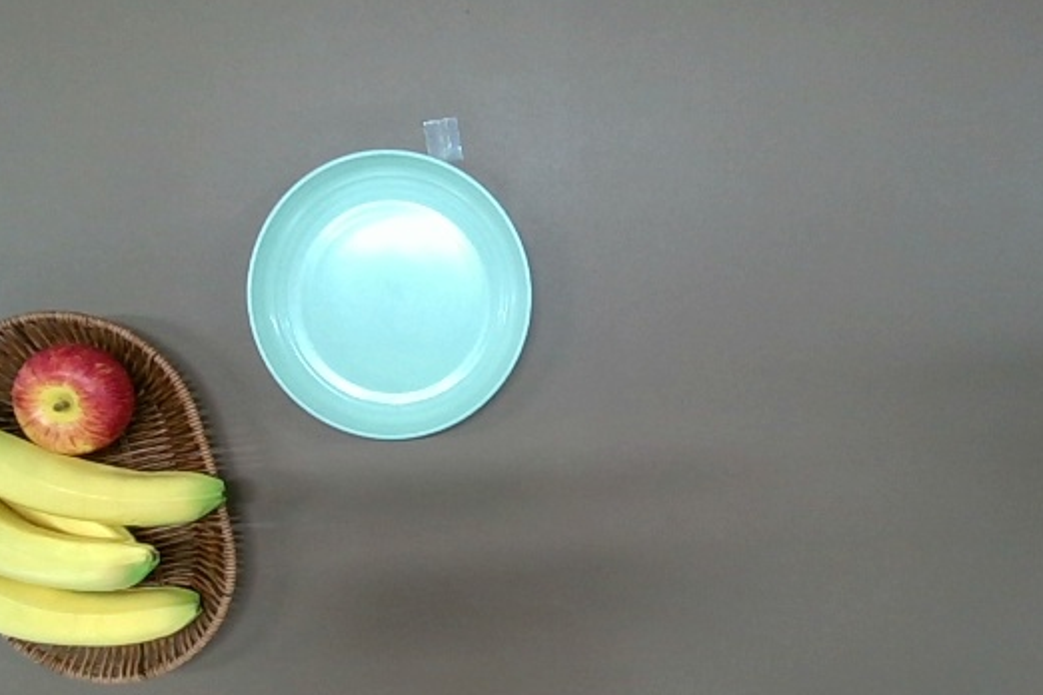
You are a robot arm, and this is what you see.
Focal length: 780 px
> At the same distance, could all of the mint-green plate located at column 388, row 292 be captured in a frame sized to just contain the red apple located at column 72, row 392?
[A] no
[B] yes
A
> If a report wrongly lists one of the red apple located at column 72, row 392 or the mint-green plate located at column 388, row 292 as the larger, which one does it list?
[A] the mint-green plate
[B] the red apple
B
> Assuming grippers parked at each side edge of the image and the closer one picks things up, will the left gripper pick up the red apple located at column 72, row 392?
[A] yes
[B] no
A
